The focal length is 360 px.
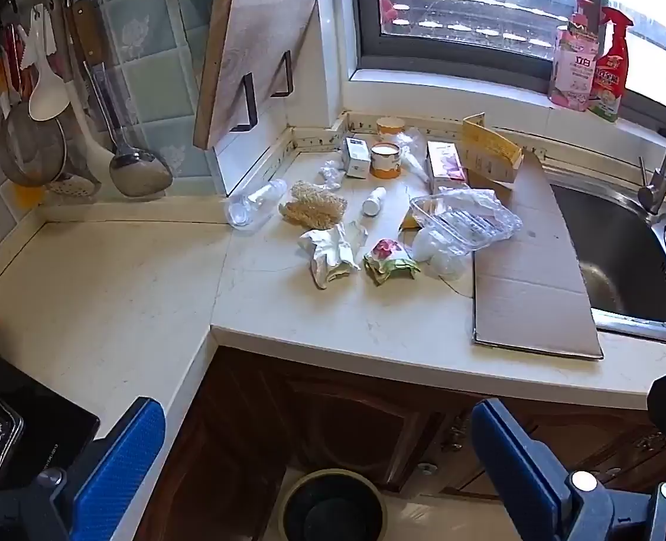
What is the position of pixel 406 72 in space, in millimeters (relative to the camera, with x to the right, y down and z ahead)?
(172, -453, 736)

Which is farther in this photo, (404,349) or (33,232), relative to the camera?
(33,232)

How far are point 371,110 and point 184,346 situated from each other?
0.608m

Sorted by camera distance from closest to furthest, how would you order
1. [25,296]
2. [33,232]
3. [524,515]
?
[524,515]
[25,296]
[33,232]

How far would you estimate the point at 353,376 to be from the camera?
0.412 m

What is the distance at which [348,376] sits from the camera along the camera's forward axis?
1.360 feet

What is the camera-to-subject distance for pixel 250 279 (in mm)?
451

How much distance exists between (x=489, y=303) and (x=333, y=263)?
18.7 cm

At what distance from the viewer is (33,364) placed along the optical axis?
1.202ft

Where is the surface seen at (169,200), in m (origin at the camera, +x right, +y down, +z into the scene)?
(-0.259, -0.116, 0.536)

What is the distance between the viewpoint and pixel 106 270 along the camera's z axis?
48.8 cm

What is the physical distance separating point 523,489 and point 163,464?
36.8 cm

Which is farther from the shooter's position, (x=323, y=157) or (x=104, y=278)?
(x=323, y=157)

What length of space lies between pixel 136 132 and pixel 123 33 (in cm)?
15.7

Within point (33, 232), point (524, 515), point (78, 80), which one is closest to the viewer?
point (524, 515)

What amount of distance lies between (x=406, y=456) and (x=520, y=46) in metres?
0.927

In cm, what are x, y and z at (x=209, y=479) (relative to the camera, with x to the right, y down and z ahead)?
(-18.6, 31.5, 46.7)

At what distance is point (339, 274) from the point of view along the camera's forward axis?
1.414ft

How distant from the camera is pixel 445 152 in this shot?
0.597 meters

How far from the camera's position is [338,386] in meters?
0.443

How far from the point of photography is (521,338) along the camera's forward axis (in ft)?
1.171

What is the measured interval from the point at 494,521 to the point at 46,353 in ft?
3.703

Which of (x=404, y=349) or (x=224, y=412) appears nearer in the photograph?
(x=404, y=349)
